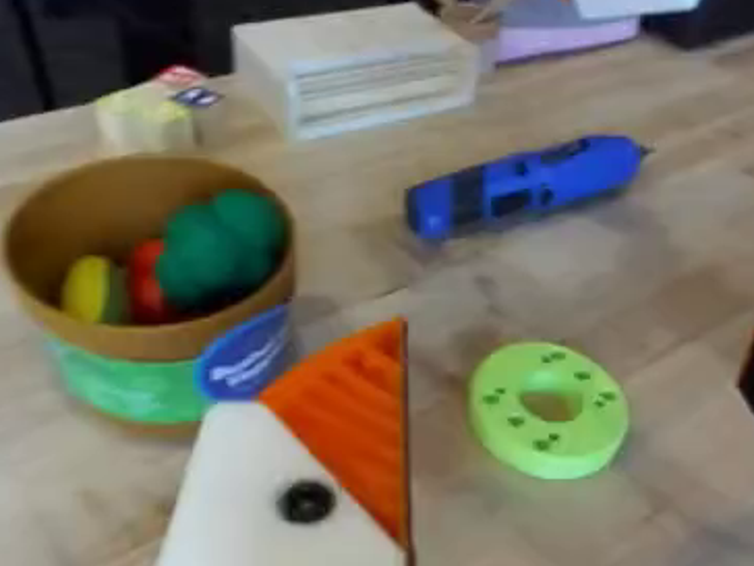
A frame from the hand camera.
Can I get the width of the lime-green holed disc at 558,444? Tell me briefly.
Probably around 8.9 cm.
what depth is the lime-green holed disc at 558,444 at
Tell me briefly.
Estimated at 40.1 cm.
